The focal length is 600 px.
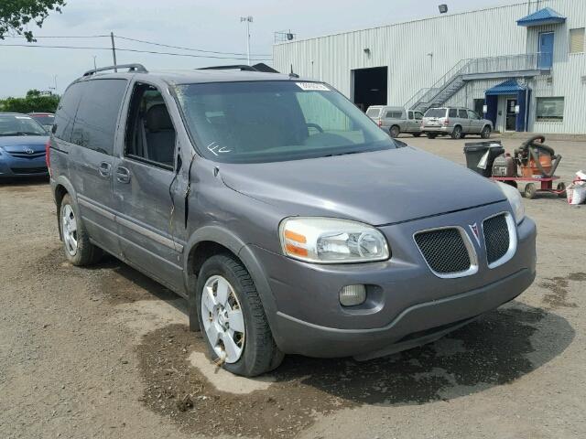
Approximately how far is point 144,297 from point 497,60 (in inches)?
1523

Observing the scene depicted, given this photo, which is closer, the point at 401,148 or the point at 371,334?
the point at 371,334

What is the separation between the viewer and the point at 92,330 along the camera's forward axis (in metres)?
4.64

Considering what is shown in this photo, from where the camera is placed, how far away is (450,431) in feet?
10.2

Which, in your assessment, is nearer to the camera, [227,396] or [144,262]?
[227,396]

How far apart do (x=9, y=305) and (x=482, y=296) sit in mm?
4022

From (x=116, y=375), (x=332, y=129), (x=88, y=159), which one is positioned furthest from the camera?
(x=88, y=159)

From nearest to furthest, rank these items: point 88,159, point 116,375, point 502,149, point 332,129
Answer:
point 116,375 < point 332,129 < point 88,159 < point 502,149

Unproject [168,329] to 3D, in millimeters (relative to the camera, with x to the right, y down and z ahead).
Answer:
(-956, 850, 4629)

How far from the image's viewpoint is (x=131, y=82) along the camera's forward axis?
4.99 m

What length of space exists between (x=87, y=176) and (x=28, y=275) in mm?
1396

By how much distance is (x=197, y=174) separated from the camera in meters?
3.90

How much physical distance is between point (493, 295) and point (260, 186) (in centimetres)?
149

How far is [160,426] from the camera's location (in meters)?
3.25

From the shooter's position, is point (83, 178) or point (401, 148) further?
point (83, 178)

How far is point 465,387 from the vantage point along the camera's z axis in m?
3.56

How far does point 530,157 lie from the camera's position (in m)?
10.9

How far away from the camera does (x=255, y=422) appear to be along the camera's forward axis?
3.25 m

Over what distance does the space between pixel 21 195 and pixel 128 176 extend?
317 inches

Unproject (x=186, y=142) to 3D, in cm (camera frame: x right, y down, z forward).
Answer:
(-72, -52, 407)

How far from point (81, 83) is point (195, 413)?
410 cm

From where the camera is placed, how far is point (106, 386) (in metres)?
3.71

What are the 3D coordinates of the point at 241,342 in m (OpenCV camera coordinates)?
(-0.32, 0.76, 3.70)
